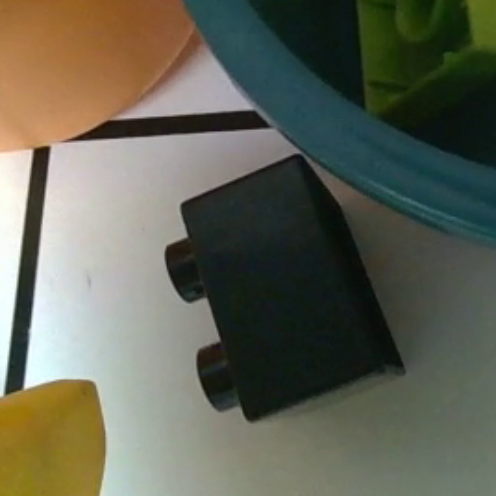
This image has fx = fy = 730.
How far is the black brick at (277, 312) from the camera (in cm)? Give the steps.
Actual size ≈ 3.5 cm
Edge pixels: (226, 183), (311, 398)
Size in the image = √((311 − 226)² + (398 − 183)²) = 231 px
Depth = focal length × actual size ÷ size in the image = 730 × 3.5 ÷ 231 = 11.1 cm
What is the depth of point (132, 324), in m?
0.133
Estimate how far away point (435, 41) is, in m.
0.115
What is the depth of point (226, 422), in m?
0.124
